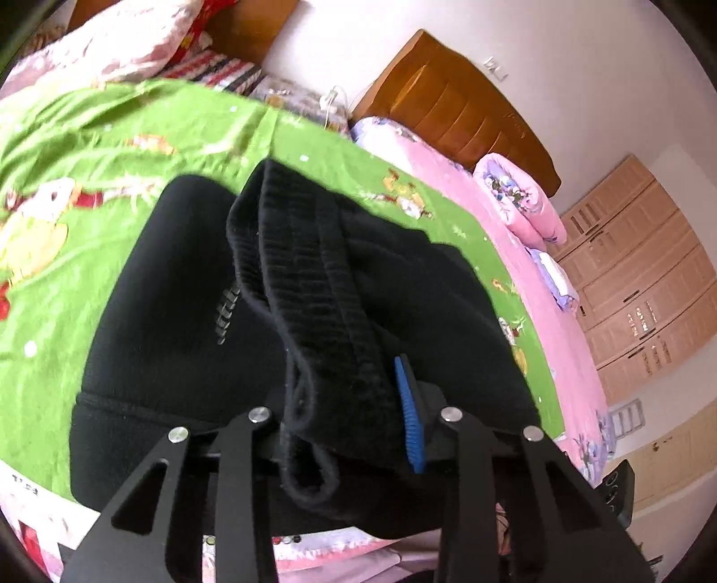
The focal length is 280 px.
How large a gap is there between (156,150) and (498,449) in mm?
333

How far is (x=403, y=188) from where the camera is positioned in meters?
0.463

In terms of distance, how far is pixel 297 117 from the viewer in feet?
1.313

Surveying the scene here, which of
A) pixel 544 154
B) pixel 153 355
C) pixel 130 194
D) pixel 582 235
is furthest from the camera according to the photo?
pixel 582 235

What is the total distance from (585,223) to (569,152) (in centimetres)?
82.2

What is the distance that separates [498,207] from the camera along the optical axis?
1.321 m

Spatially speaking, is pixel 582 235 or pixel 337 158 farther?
pixel 582 235

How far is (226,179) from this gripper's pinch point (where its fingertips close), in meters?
0.215

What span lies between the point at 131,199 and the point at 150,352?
0.467 ft

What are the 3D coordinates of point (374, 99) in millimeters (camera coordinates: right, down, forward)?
(93, -1017, 1175)

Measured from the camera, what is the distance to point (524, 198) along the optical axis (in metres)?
1.207

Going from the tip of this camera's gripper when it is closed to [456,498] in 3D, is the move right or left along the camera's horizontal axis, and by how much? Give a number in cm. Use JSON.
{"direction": "right", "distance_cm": 2.3}

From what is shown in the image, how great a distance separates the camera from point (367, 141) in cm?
107.1

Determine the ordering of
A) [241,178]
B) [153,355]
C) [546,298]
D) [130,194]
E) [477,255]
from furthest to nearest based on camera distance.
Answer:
[546,298], [477,255], [241,178], [130,194], [153,355]

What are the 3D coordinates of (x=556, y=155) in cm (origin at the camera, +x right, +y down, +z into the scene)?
(163.9, -114.3, 161.3)

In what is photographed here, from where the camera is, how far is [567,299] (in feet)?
4.199

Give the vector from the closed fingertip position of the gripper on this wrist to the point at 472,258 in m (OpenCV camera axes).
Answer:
(0.210, -0.100, 0.341)

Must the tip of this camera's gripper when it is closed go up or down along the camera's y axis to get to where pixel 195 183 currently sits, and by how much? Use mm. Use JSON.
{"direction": "up", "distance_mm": 112}

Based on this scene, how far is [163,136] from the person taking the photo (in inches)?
8.26

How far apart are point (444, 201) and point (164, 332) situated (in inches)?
23.24

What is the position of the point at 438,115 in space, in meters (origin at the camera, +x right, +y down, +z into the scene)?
(0.448, -0.985, 1.243)

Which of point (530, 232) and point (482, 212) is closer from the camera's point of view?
point (482, 212)

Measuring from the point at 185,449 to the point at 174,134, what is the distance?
0.318 m

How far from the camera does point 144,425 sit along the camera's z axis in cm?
8.5

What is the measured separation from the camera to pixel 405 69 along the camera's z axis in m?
1.053

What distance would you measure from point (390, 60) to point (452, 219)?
1231 millimetres

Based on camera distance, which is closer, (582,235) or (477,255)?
(477,255)
